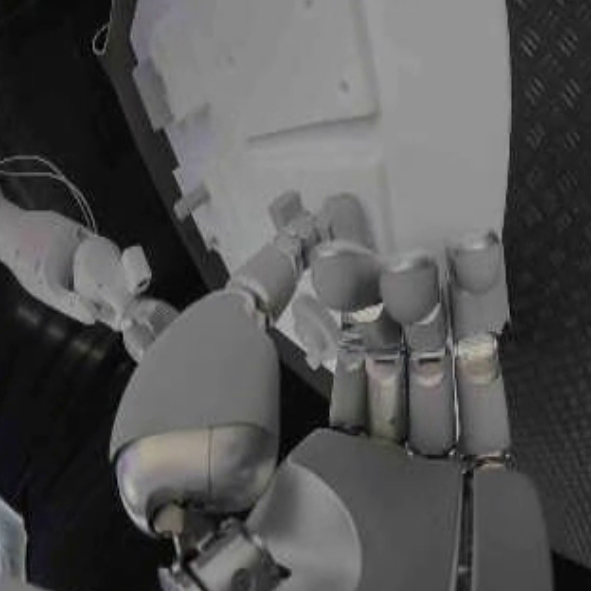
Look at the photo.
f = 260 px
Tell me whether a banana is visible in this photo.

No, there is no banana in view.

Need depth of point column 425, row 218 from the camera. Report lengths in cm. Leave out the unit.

10.1

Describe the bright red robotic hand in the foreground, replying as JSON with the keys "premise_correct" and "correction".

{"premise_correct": false, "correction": "The robotic hand in the foreground is grey with silvery metallic parts, not bright red."}

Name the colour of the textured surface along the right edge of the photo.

Black or dark grey

